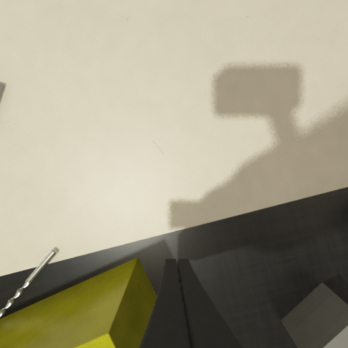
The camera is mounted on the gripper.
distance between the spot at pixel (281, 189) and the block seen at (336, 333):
8cm.
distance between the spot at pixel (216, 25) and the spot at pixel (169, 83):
5cm.
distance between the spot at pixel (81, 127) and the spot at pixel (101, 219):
6cm.
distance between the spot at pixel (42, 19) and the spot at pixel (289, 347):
28cm.
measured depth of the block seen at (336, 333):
15cm.
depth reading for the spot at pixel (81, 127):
19cm.
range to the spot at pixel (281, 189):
19cm.
